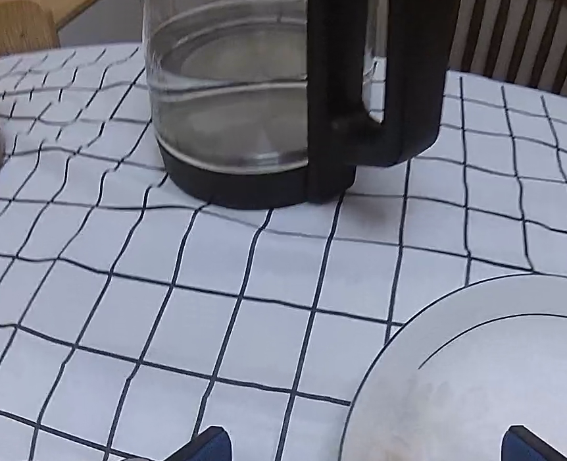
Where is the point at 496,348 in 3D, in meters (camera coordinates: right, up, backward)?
(0.102, -0.056, -0.218)

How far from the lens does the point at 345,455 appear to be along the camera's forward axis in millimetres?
175

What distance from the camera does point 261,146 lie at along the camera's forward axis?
0.26 m

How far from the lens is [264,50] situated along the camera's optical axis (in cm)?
23.0

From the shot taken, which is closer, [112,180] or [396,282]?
[396,282]

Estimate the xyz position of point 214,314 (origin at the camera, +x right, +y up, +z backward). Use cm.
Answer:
(-3.4, -4.0, -23.8)

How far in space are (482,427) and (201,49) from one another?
224 millimetres

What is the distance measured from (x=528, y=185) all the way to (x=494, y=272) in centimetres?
8.8

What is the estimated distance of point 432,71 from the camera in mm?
193

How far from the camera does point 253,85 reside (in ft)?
0.80

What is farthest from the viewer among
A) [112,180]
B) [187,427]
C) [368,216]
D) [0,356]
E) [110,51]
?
[110,51]

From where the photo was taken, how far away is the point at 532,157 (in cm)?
32.3

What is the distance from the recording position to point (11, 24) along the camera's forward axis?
1.530ft

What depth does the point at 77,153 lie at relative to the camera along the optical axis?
1.097 feet

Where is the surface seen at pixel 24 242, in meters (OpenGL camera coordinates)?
(-0.163, -0.001, -0.279)

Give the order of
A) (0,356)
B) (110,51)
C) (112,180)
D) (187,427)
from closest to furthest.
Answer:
(187,427), (0,356), (112,180), (110,51)

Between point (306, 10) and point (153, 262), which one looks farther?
point (153, 262)

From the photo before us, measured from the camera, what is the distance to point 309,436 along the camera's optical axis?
0.20m

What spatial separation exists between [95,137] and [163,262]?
0.14 meters

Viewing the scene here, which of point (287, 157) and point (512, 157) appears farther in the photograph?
point (512, 157)

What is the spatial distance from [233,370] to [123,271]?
8.8 centimetres

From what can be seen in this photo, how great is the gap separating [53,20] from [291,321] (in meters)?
0.45

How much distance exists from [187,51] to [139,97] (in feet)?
0.51
